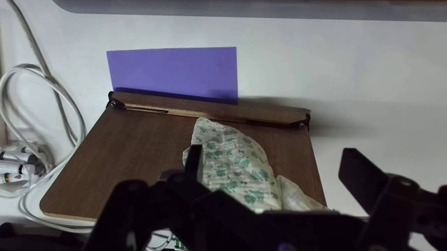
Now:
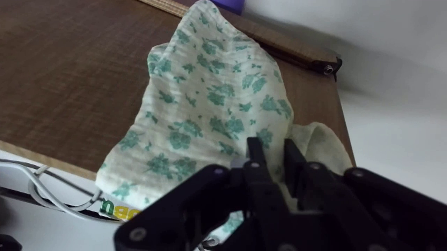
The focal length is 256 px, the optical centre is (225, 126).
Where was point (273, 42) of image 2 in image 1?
[262, 118]
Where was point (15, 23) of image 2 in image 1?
[126, 159]
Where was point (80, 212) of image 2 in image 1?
[161, 250]
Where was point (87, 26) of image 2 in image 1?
[157, 147]
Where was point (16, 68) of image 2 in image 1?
hidden
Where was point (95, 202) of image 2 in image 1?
[170, 241]
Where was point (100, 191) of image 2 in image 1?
[172, 233]
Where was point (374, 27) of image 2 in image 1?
[326, 88]
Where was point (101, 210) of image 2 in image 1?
[175, 246]
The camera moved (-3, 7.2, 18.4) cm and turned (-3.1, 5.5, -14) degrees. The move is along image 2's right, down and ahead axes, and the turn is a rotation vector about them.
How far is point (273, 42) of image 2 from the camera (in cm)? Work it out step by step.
Match in image 1: (262, 118)
Lens distortion: small
With the camera's turn undone = (262, 118) rotated by (3.1, -5.5, 14) degrees = (240, 111)
Disparity in y = 111 − 42 = 69 px
Pixels from centre = 111 − 126 = -15 px
Depth = (focal length × move down − pixels from centre × move ahead) ÷ disparity = (256 × 7.2 − (-15) × 18.4) ÷ 69 = (1843.2 − (-276)) ÷ 69 = 2119.2 ÷ 69 = 30.7 cm
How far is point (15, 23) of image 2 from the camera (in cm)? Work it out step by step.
Match in image 1: (126, 159)
Lens distortion: small
With the camera's turn undone = (126, 159) rotated by (3.1, -5.5, 14) degrees = (93, 117)
Disparity in y = 117 − 23 = 94 px
Pixels from centre = 117 − 126 = -9 px
Depth = (focal length × move down − pixels from centre × move ahead) ÷ disparity = (256 × 7.2 − (-9) × 18.4) ÷ 94 = (1843.2 − (-165.6)) ÷ 94 = 2008.8 ÷ 94 = 21.4 cm
